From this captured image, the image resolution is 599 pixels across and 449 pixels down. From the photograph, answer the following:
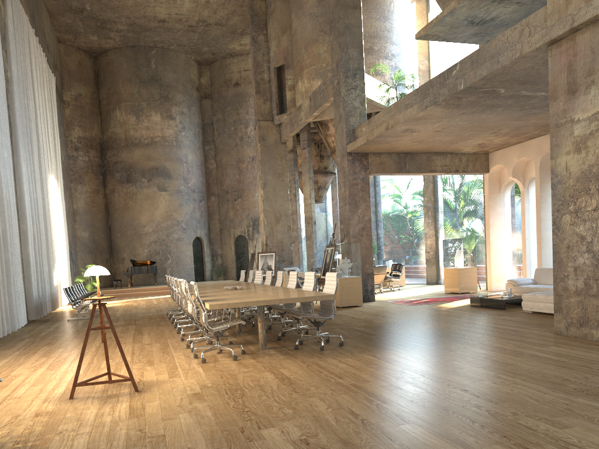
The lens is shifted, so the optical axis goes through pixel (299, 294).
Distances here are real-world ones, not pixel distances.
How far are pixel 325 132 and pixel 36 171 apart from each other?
30.0 ft

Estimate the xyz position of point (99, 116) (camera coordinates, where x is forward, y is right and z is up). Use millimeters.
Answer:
(25313, -9865, 8766)

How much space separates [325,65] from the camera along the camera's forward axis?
1633cm

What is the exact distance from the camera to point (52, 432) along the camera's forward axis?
3992mm

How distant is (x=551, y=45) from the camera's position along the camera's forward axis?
678 centimetres

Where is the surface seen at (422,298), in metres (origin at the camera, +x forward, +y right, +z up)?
(13.63, 3.25, -0.12)

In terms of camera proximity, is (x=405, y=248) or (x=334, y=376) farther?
(x=405, y=248)

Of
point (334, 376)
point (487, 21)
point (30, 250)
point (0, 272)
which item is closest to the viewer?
point (334, 376)

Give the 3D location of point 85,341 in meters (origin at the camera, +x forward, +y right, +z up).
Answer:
(5.10, -2.12, -0.47)

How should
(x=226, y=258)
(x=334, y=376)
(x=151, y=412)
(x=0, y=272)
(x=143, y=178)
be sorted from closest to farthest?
1. (x=151, y=412)
2. (x=334, y=376)
3. (x=0, y=272)
4. (x=143, y=178)
5. (x=226, y=258)

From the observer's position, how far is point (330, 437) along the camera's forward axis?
3.54 meters

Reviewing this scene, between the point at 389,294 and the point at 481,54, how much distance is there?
810 cm

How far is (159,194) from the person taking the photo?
80.8 feet

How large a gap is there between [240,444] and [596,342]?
4.96 m

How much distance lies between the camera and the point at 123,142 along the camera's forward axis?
24.4 metres

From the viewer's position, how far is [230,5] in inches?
816

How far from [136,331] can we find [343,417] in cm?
696

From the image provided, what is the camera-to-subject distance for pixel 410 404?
4.20 meters

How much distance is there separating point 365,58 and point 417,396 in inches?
561

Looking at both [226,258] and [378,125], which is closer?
[378,125]

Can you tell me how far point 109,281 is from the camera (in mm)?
25541

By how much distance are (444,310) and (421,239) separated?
29578mm

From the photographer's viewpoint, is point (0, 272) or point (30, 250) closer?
point (0, 272)
